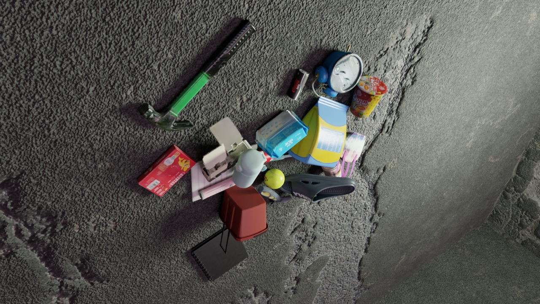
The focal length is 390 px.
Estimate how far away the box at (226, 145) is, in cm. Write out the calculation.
Endpoints: (202, 173), (246, 140)
Actual span ≈ 14.4 cm
Apparent span = √((246 - 202)² + (173 - 140)²) = 55 px
Depth = focal length × actual span / apparent span = 390 × 14.4 / 55 = 102.1 cm
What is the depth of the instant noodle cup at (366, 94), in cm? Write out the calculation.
Endpoints: (378, 78), (352, 114)
Actual span ≈ 14.1 cm
Apparent span = √((378 - 352)² + (114 - 78)²) = 44 px
Depth = focal length × actual span / apparent span = 390 × 14.1 / 44 = 125.0 cm
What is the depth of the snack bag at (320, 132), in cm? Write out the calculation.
Endpoints: (335, 101), (310, 164)
Actual span ≈ 21.5 cm
Apparent span = √((335 - 310)² + (164 - 101)²) = 68 px
Depth = focal length × actual span / apparent span = 390 × 21.5 / 68 = 123.3 cm
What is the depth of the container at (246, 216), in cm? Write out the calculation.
Endpoints: (240, 187), (240, 241)
Actual span ≈ 16.7 cm
Apparent span = 241 - 187 = 54 px
Depth = focal length × actual span / apparent span = 390 × 16.7 / 54 = 120.6 cm
